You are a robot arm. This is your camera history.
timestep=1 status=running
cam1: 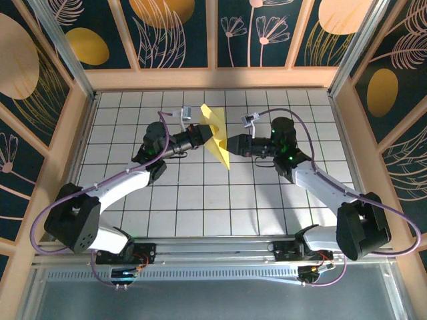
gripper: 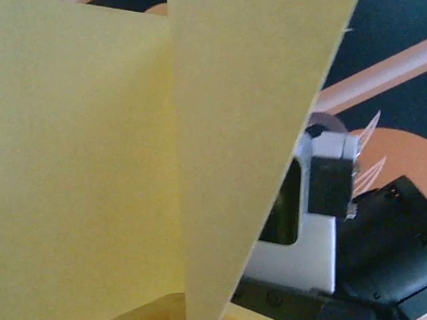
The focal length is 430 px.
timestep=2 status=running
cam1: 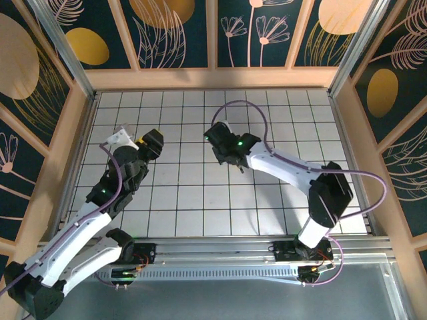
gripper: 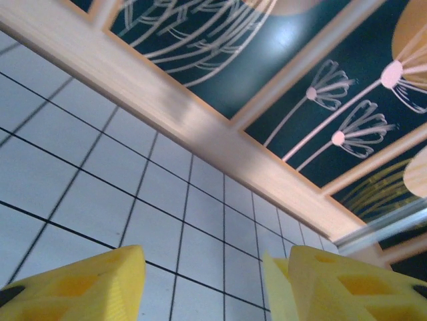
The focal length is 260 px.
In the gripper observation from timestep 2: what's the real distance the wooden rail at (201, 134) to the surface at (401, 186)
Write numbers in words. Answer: sixty centimetres
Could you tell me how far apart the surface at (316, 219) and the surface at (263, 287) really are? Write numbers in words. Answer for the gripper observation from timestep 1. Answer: four centimetres
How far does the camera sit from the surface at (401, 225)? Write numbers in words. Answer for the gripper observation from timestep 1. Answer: twenty-four centimetres
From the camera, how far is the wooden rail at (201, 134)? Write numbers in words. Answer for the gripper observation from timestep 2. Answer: sixty-three centimetres
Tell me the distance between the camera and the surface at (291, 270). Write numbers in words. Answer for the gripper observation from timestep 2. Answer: nine centimetres
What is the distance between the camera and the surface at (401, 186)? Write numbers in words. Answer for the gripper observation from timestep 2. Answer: seventy-five centimetres
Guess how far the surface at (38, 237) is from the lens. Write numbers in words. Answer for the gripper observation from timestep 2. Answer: thirty-two centimetres
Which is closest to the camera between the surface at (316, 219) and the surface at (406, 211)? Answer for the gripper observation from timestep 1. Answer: the surface at (316, 219)
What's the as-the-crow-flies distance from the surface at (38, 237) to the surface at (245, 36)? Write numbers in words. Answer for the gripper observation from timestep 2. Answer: forty-six centimetres
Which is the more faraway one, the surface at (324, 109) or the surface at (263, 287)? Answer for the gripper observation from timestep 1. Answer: the surface at (324, 109)
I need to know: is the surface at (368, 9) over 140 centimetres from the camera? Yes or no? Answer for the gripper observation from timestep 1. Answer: no
